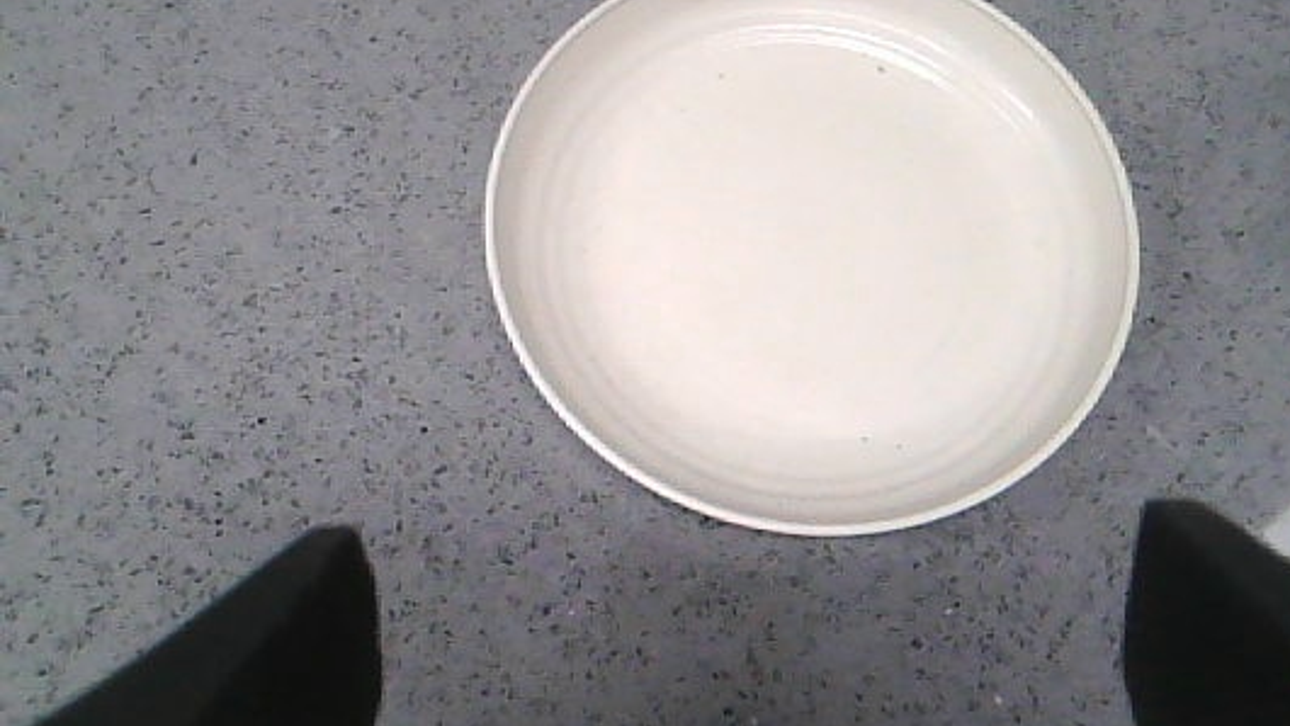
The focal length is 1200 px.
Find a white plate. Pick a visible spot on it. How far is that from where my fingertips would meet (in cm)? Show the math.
Where the fingertips would meet: pixel (751, 592), depth ≈ 12.0 cm
White plate: pixel (815, 234), depth ≈ 37.7 cm
Ahead = object depth - fingertip depth = 37.7 - 12.0 = 25.7 cm
Right of the fingertips ≈ 2.0 cm
Down from the fingertips ≈ -4.8 cm
Straight-line distance = sqrt(ahead^2 + right^2 + down^2) = sqrt(25.7^2 + 2.0^2 + (-4.8)^2) = 26.2 cm
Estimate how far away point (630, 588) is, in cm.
33.8
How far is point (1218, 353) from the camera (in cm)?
38.2
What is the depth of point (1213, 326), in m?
0.39
